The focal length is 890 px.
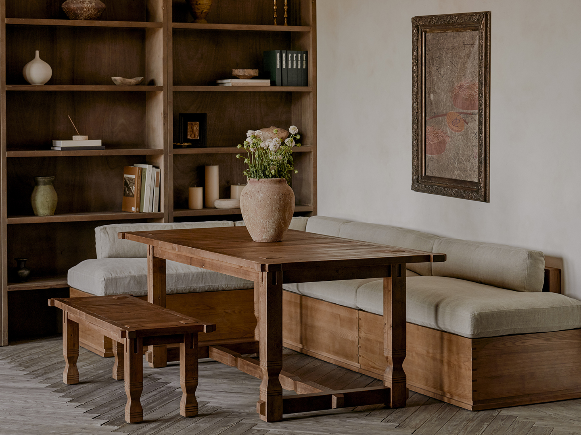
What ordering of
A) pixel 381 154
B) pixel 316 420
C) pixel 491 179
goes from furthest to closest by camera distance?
pixel 381 154
pixel 491 179
pixel 316 420

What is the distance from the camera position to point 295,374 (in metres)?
4.58

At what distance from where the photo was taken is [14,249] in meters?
5.76

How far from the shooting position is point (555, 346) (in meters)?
4.02

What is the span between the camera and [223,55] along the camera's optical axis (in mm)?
6238

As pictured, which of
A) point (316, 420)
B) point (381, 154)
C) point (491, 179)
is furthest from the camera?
point (381, 154)

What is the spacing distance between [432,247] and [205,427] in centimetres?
178

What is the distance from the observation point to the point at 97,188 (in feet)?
19.7

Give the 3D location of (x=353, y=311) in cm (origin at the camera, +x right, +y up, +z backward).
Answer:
(32, -48, -457)

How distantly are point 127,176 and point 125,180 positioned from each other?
35 mm

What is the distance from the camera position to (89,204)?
597 centimetres

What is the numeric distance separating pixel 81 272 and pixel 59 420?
1505mm

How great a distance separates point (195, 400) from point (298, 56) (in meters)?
3.06

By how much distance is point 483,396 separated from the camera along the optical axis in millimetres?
3871

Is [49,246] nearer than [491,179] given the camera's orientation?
No

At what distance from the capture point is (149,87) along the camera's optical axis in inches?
224

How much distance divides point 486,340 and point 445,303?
25cm

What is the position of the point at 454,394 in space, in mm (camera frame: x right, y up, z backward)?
(727, -786, -3954)

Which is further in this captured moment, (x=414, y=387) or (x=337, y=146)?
(x=337, y=146)

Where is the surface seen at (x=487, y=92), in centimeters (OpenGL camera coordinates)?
(102, 65, -463)

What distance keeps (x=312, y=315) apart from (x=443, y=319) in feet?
3.77

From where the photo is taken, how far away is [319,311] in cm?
488
